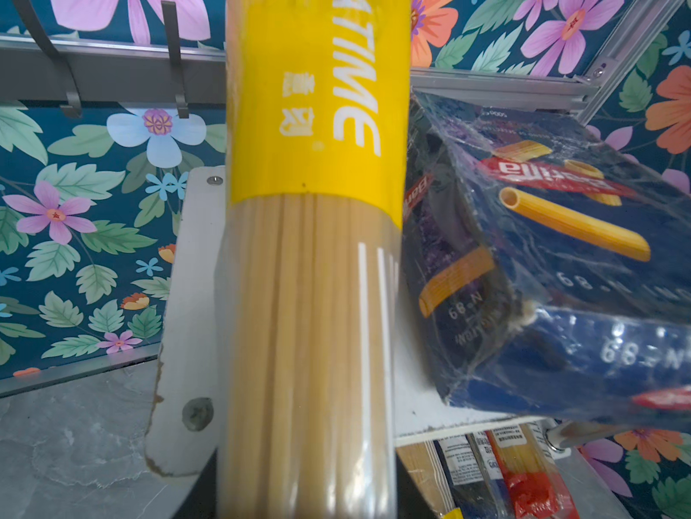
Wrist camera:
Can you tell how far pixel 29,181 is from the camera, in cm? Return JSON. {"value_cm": 23.8}
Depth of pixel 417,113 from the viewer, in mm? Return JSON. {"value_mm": 190}
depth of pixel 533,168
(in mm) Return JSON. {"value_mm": 176}
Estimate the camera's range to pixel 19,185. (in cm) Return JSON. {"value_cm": 23.6}
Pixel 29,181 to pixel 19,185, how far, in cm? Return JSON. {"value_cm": 1.0}
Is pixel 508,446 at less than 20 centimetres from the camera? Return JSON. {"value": false}
